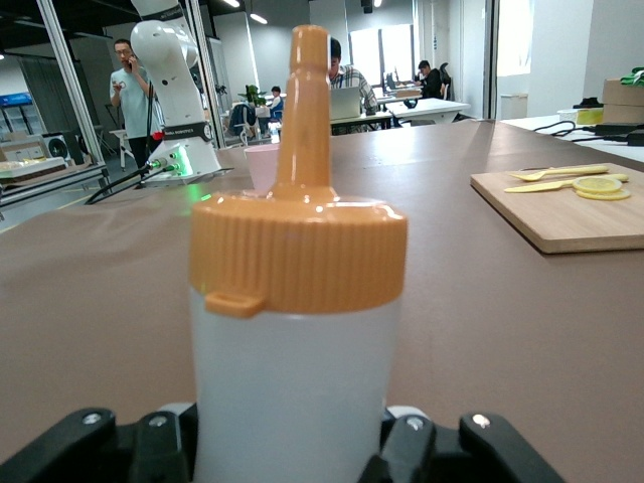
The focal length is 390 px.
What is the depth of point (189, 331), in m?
0.349
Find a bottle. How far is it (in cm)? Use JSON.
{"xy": [298, 266], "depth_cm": 9.2}
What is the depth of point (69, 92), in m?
1.741
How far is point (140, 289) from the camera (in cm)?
44.5
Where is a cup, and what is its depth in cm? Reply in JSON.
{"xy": [263, 156], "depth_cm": 52.2}
